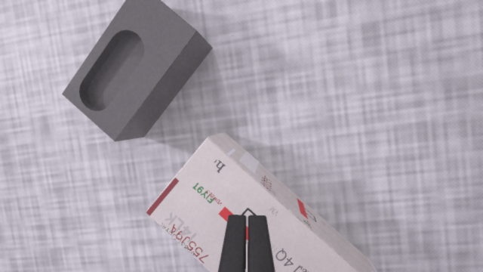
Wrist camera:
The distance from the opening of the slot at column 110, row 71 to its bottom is 0.008 m.
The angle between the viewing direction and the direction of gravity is 9°.
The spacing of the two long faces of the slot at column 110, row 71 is 0.027 m.
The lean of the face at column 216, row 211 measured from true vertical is 90°.
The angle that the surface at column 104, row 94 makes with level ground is 0°.
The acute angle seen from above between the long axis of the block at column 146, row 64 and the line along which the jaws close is 50°.
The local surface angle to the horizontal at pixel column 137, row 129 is 90°.
